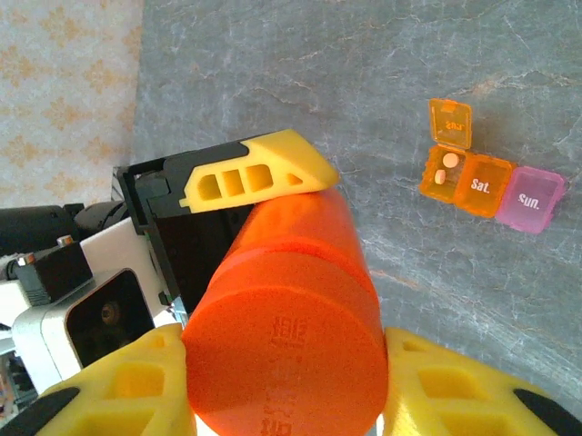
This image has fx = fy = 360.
<question>Give me the direct distance from the containers @ 482,182 to the spot at 279,311. No need to be exact. Tell me briefly.</question>
<answer>Somewhere around 219mm.</answer>
<question>Give me the direct distance from the spot at 8,130 to the spot at 45,282. No need to be exact. Tell me briefly.</question>
<answer>Somewhere around 628mm.</answer>
<question>Give me the direct distance from the spot at 135,257 to the spot at 422,106. No need to be exact. Tell me briefly.</question>
<answer>Somewhere around 238mm.</answer>
<question>Give me the direct distance from the spot at 349,34 to the spot at 33,310. No need to be exact. Tell me briefly.</question>
<answer>Somewhere around 311mm.</answer>
<question>How far from the camera would you say the containers @ 482,182 is? No need to be exact. Tell me briefly.</question>
<answer>Maybe 242mm.</answer>
<question>Which sits in front relative to the camera, the spot at 45,282 or the spot at 279,311? Answer in a sentence.</question>
<answer>The nearer one is the spot at 279,311.</answer>
<question>How much depth separates the spot at 135,257 from the spot at 8,130? No need to be exact. Answer in a sentence.</question>
<answer>The spot at 8,130 sits 413mm further back.</answer>
<question>Guess how far the spot at 33,310 is from the lens. No need to be exact. Tell me briefly.</question>
<answer>122mm or so.</answer>
